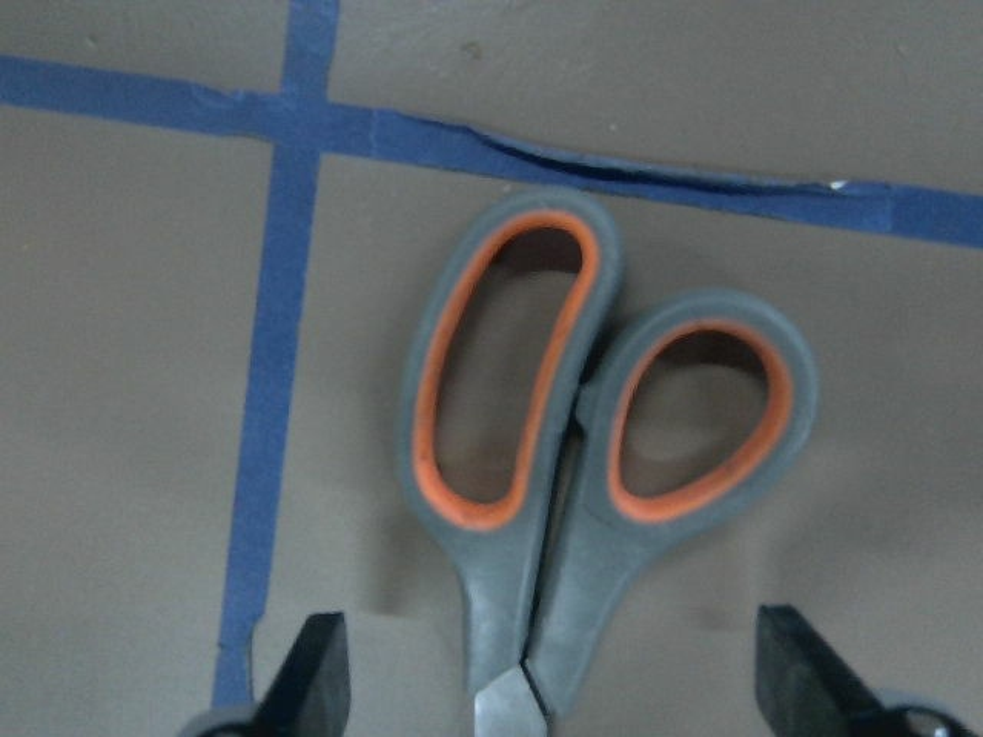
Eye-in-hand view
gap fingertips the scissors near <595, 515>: 3.6 centimetres
